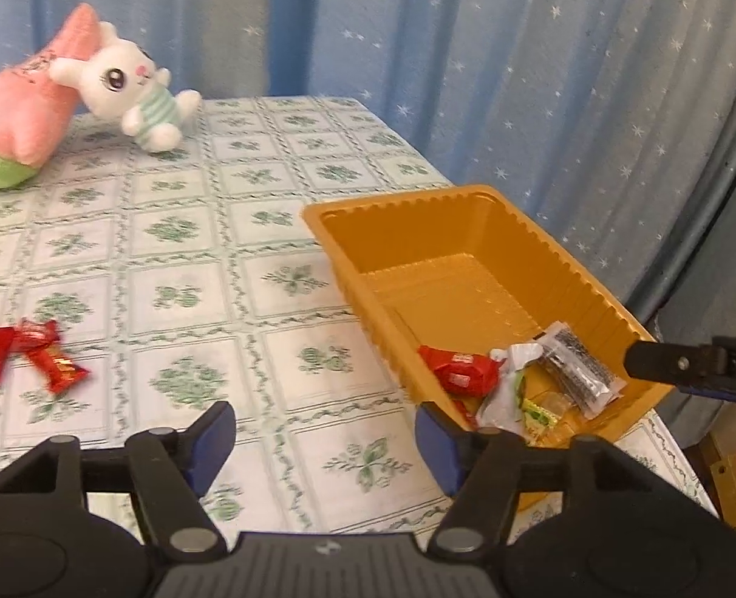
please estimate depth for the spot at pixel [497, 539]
2.4 in.
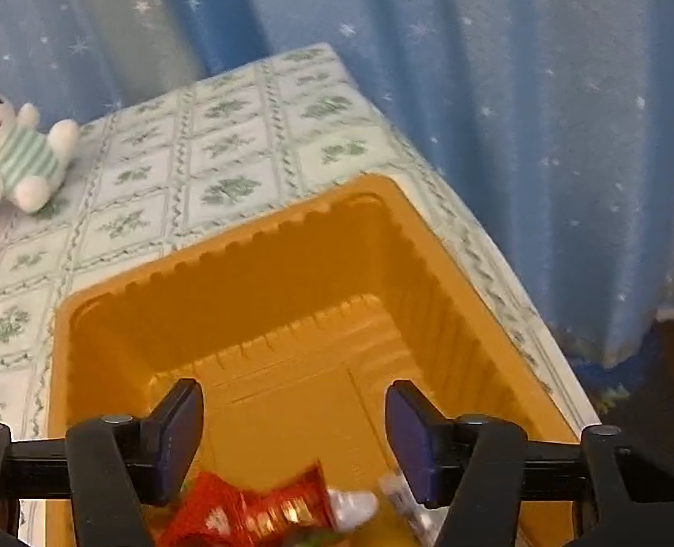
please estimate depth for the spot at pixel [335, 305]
14.5 in.
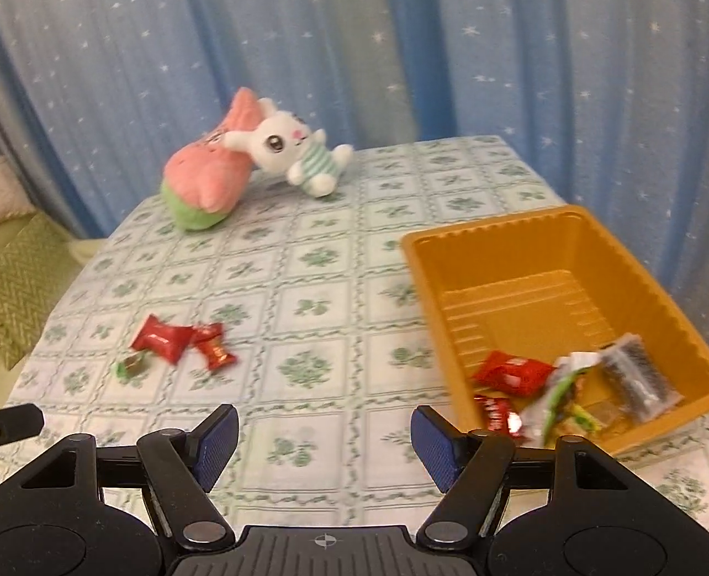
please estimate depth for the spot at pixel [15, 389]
16.7 in.
